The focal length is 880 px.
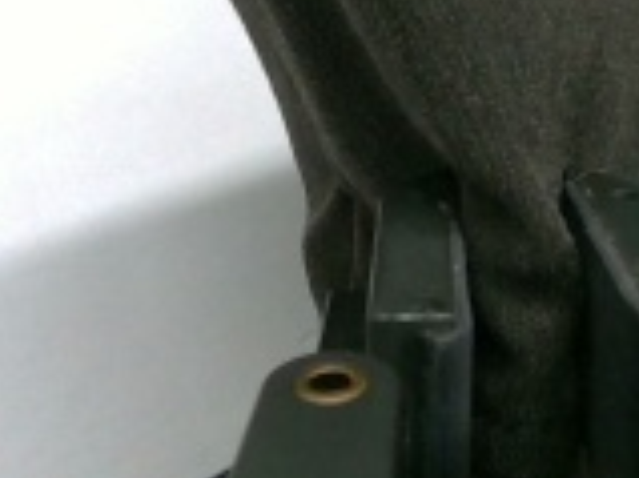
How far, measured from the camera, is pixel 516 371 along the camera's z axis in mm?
95

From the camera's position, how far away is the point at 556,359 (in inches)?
3.68

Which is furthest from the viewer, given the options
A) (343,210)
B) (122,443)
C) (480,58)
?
(122,443)

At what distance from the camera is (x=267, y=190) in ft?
0.865

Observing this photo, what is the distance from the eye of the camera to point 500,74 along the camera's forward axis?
9.2cm

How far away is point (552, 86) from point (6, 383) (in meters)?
0.164

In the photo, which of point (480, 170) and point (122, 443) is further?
point (122, 443)

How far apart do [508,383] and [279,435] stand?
37mm

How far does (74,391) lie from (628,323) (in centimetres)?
16.8

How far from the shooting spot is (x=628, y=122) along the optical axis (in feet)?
0.396

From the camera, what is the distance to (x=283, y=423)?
6.8cm

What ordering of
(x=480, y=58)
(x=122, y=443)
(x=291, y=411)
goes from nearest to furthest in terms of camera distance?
(x=291, y=411), (x=480, y=58), (x=122, y=443)

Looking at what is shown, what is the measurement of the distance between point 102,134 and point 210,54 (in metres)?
0.049

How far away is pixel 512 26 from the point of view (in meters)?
0.091

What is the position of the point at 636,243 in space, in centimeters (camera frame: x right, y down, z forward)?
(3.2, 0.0, 8.5)

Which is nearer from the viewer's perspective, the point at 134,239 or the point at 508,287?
the point at 508,287

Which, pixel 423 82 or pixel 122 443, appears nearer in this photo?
pixel 423 82

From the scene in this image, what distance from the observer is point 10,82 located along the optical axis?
264 millimetres

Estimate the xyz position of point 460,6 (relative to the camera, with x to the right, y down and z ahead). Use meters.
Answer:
(0.015, -0.024, 0.089)

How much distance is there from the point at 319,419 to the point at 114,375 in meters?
0.164

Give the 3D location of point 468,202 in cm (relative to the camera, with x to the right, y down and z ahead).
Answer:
(1.7, -0.4, 9.6)

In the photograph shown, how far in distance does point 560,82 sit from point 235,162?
17.8 centimetres

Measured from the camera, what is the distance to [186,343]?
0.232 meters
